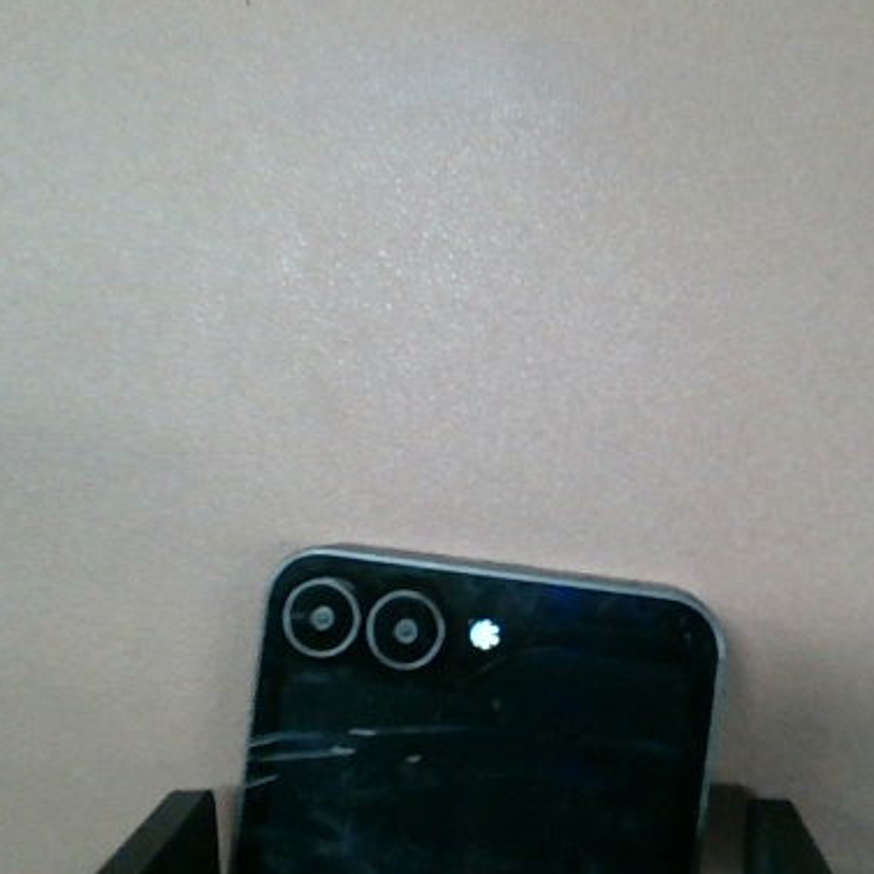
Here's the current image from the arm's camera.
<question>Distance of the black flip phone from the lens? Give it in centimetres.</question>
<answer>14.0 centimeters</answer>
